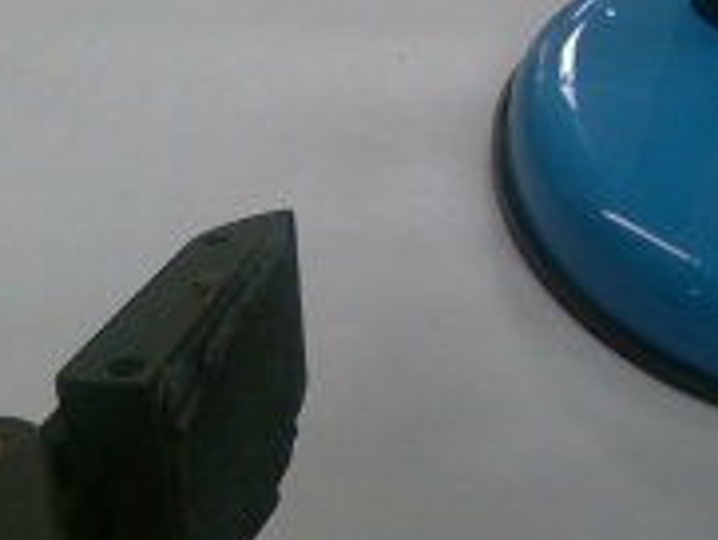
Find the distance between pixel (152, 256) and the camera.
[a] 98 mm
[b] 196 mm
[b]
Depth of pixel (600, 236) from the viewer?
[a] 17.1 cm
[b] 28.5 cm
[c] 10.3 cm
[a]
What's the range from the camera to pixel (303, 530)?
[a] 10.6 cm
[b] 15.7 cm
[b]
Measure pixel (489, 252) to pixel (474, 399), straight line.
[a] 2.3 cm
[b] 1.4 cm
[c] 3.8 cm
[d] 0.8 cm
[c]
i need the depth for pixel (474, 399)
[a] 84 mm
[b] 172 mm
[b]
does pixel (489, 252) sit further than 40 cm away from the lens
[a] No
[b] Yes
[a]
